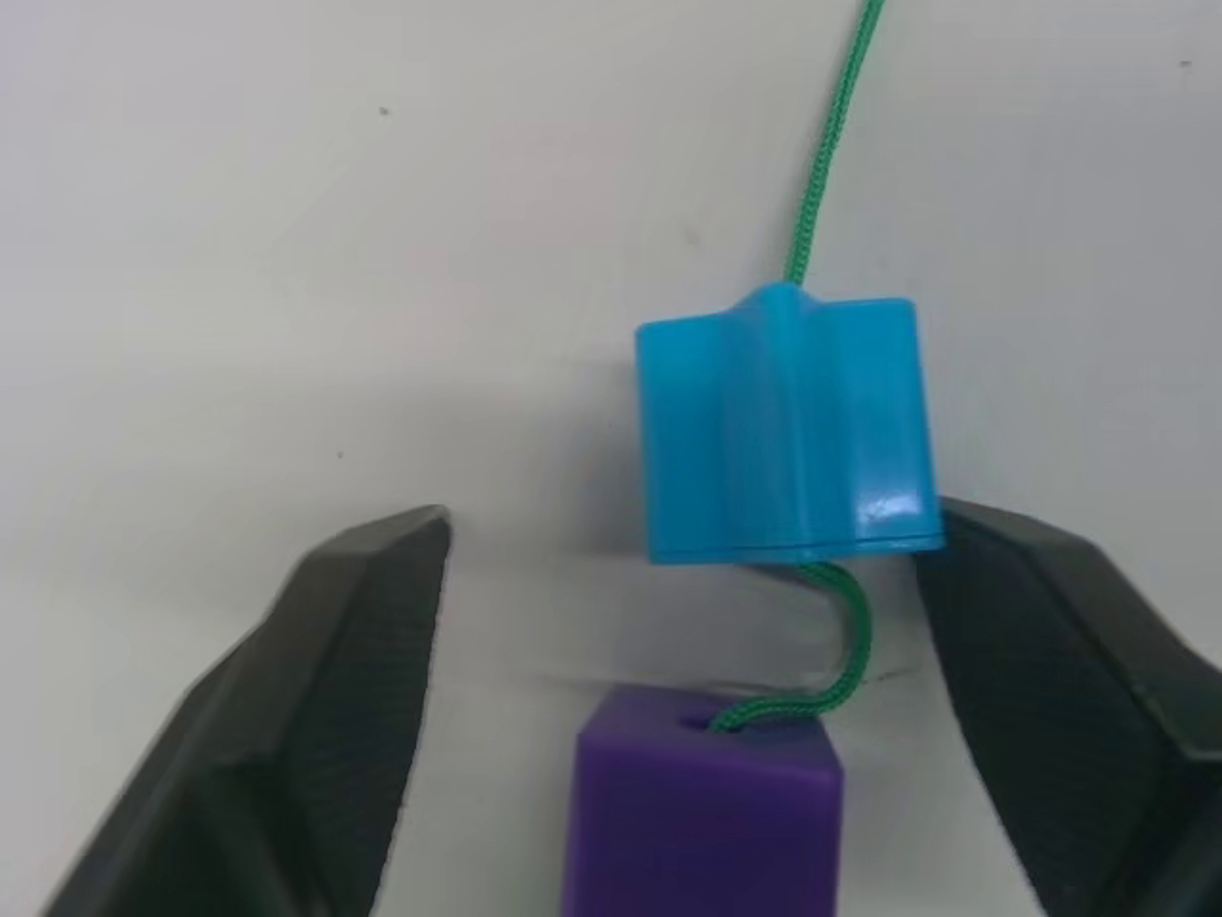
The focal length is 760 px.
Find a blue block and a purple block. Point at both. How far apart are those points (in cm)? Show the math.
Blue block: pixel (783, 402), depth ≈ 7.3 cm
Purple block: pixel (697, 822), depth ≈ 7.7 cm
Gap across the image ≈ 4.4 cm
Depth gap = 7.7 - 7.3 = 0.4 cm
Distance = √(gap across the image² + depth gap²) = √(4.4² + 0.4²) = 4.4 cm
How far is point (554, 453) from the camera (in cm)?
10.4
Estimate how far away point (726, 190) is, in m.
0.104
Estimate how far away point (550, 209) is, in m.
0.108
